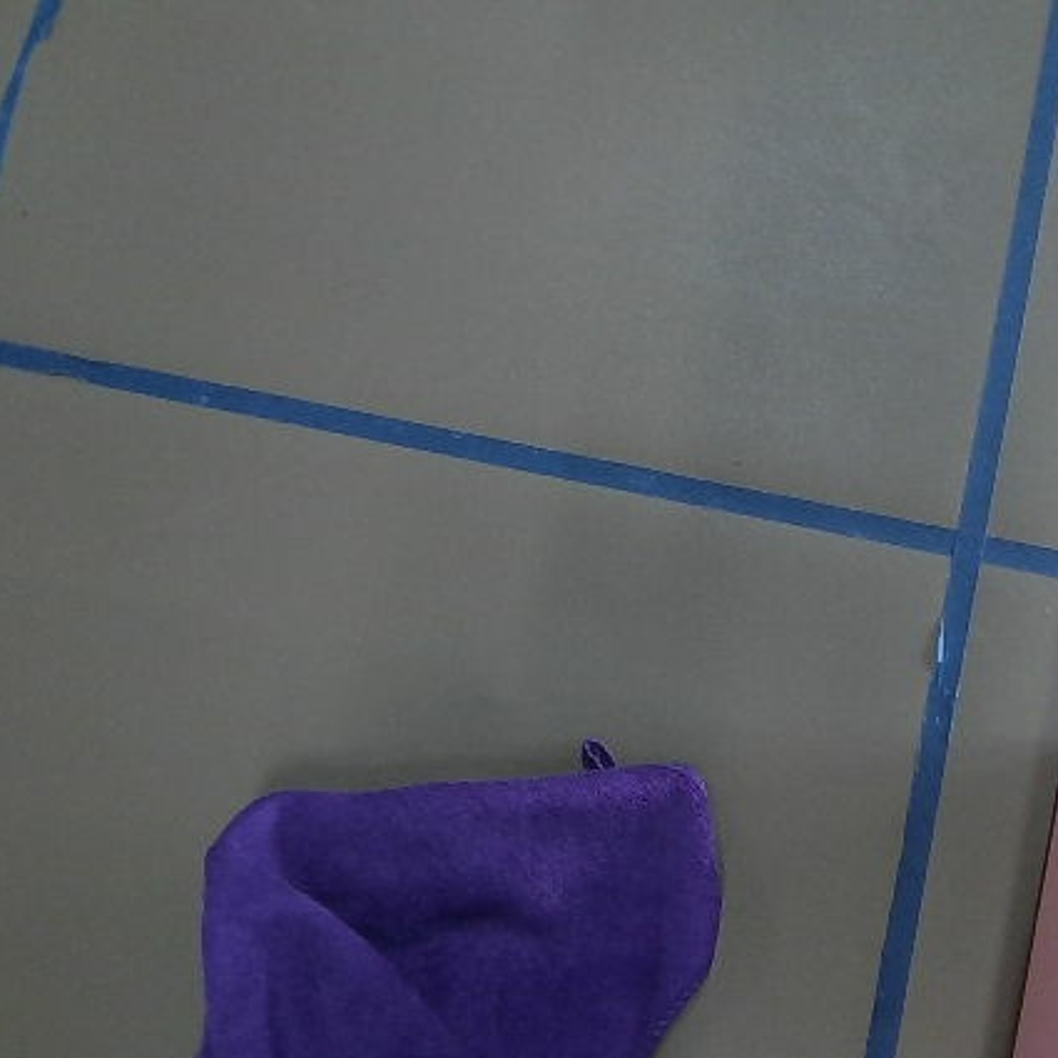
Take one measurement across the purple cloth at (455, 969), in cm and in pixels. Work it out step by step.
Real span ≈ 15.8 cm
Opposite edges: (205, 969), (705, 969)
Span in the image = 705 − 205 = 500 px
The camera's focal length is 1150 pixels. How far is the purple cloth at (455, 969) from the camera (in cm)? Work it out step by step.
Depth = focal length × real span / span in the image = 1150 × 15.8 / 500 = 36.3 cm
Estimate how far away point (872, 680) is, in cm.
40.8
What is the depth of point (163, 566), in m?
0.423
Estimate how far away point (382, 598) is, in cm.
41.9
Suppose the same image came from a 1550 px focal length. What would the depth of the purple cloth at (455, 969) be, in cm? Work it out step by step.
Depth = focal length × real span / span in the image = 1550 × 15.8 / 500 = 49.0 cm
